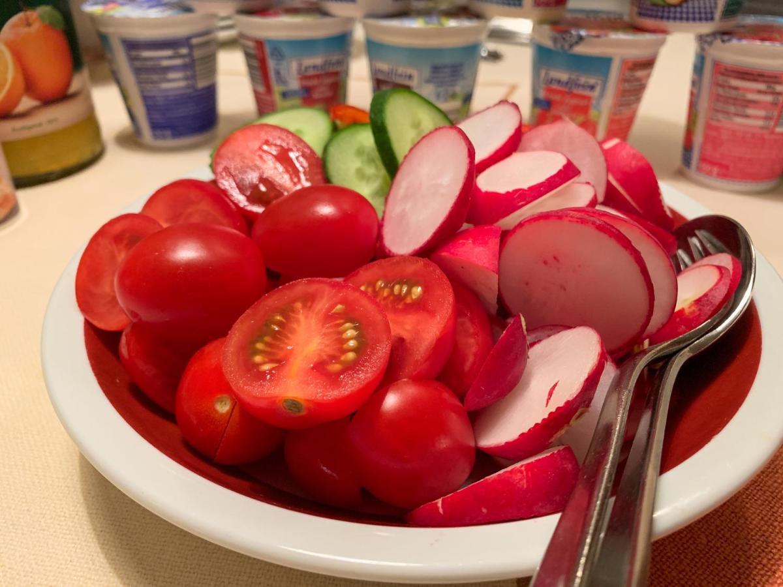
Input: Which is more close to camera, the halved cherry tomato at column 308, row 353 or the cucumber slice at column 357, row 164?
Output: The halved cherry tomato
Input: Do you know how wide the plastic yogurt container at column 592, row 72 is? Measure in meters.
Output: 0.058 meters
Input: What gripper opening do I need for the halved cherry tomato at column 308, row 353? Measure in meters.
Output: 0.030 meters
